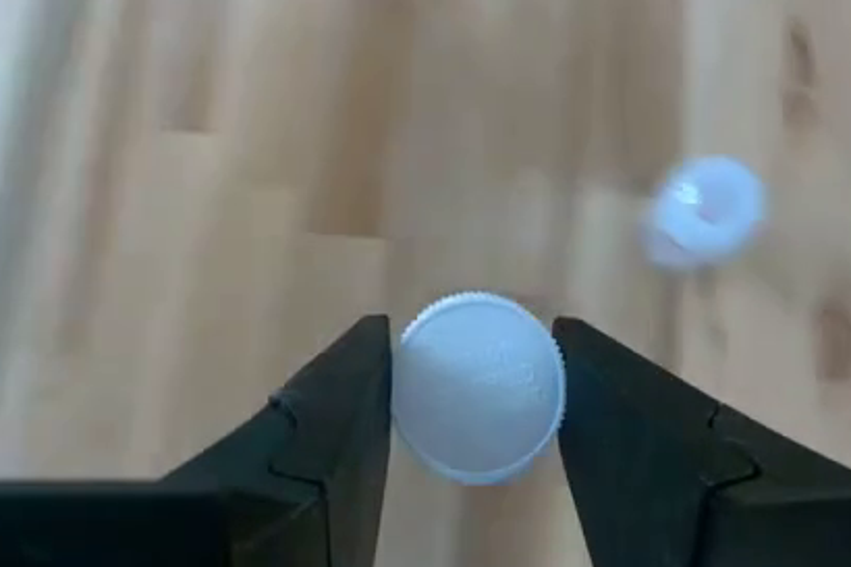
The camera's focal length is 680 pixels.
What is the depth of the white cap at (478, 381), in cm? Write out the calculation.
True size ≈ 2.6 cm
Edge pixels: (478, 293), (478, 482)
Size in the image = 482 − 293 = 189 px
Depth = focal length × true size ÷ size in the image = 680 × 2.6 ÷ 189 = 9.4 cm
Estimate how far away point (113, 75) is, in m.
0.34
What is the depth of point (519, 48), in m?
0.32
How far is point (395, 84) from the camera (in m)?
0.32
